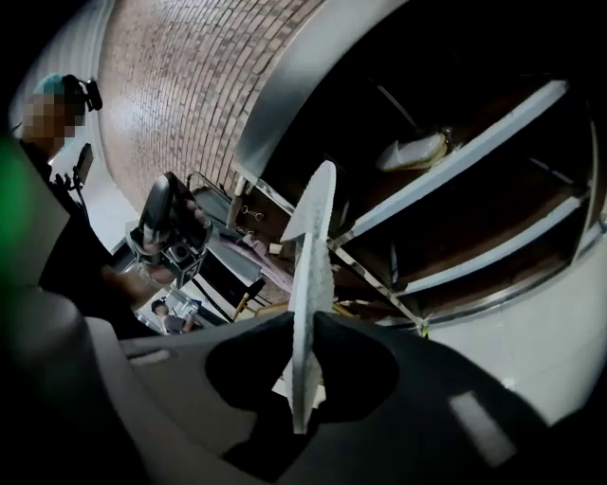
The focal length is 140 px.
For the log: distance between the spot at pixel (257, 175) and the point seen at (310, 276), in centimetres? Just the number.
26.0
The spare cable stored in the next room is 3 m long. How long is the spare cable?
3 m
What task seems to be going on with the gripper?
Moving a pale object near shelves
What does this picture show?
A wide-angle view from a gripper holding a pale, flat object in front of dark shelves, with a brick wall and a person wearing a headset nearby.
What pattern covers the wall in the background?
A brick pattern
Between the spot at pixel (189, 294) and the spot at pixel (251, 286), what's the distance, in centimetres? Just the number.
219.5
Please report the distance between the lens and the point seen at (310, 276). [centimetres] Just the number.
10.7
